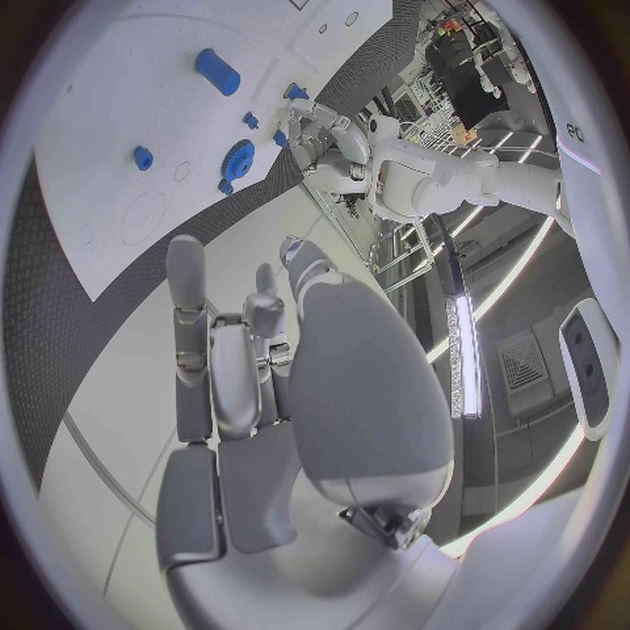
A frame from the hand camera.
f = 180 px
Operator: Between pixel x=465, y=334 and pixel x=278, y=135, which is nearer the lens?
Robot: Between pixel x=278, y=135 and pixel x=465, y=334, the one closer to the camera is pixel x=278, y=135.
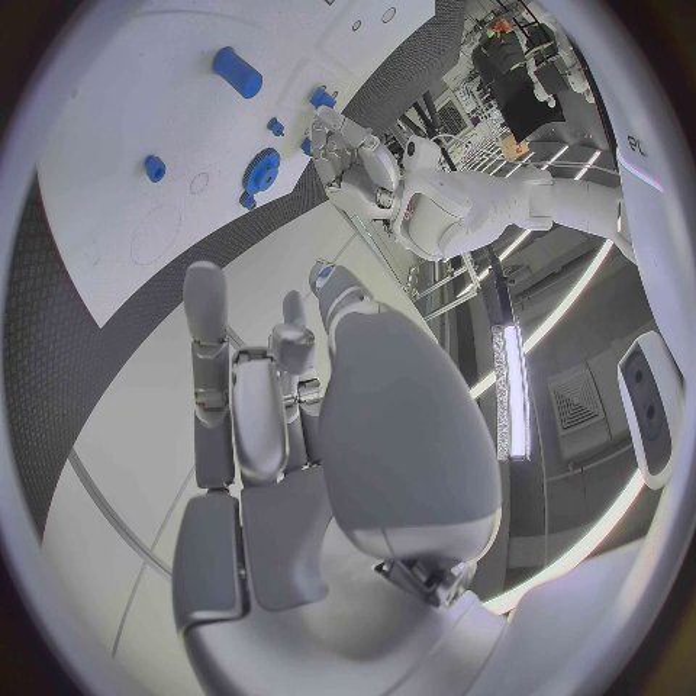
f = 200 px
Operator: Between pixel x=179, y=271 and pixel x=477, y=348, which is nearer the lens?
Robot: Between pixel x=477, y=348 and pixel x=179, y=271, the one closer to the camera is pixel x=179, y=271.
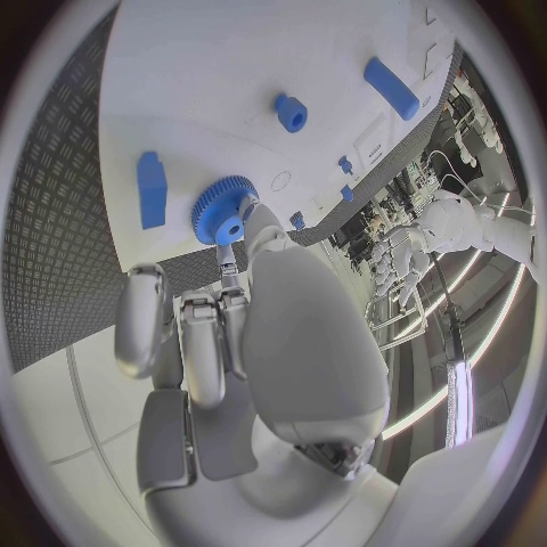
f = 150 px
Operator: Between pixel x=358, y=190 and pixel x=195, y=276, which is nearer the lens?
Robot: Between pixel x=195, y=276 and pixel x=358, y=190, the one closer to the camera is pixel x=195, y=276.
